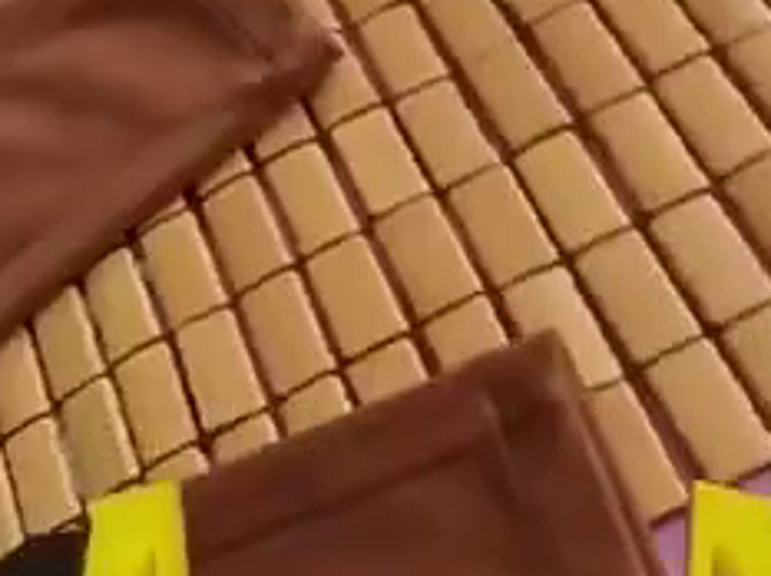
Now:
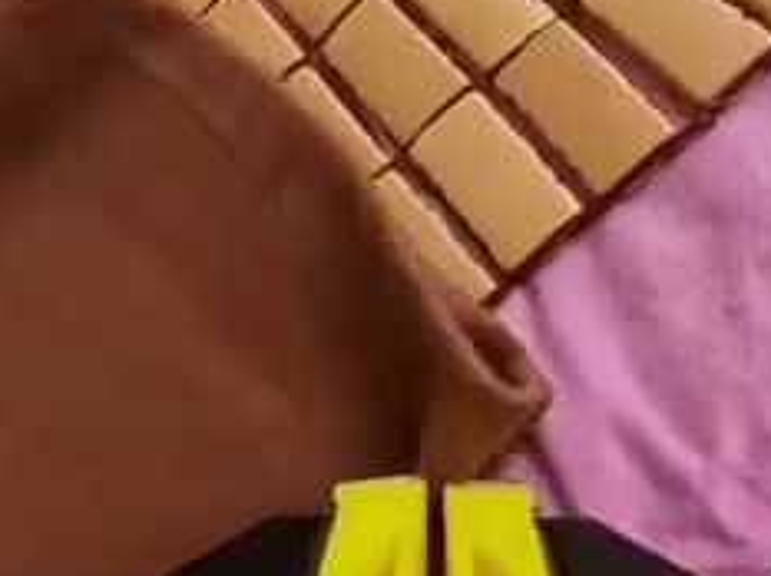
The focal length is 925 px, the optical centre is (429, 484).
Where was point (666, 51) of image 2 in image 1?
[698, 434]
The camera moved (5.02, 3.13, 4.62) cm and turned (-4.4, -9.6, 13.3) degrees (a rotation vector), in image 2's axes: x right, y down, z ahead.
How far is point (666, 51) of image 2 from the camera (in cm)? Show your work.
In image 1: (698, 434)
Lens distortion: too large to triangulate
Estimated depth: about 15.2 cm
